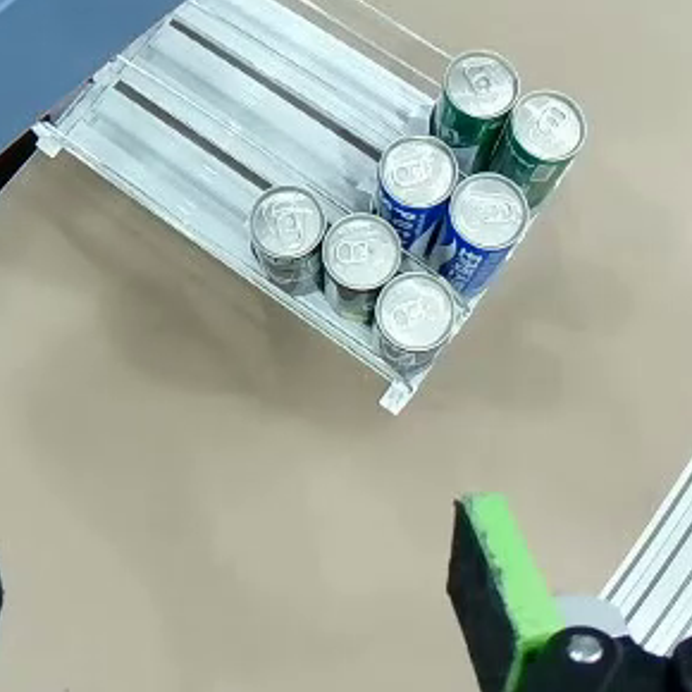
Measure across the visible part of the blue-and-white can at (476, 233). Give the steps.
Physical span ≈ 4.5 cm
Edge pixels: (446, 218), (508, 249)
Span in pixels = √((508 - 446)² + (249 - 218)²) = 69 px
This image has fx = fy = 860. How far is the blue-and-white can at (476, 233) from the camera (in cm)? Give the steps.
Distance from the camera = focal length × physical span / span in pixels = 860 × 4.5 / 69 = 56.1 cm
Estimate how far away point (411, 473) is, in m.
0.63
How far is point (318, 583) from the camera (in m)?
0.62
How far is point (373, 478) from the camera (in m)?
0.63
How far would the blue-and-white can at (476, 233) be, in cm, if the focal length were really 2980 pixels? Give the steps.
Distance from the camera = focal length × physical span / span in pixels = 2980 × 4.5 / 69 = 194.3 cm
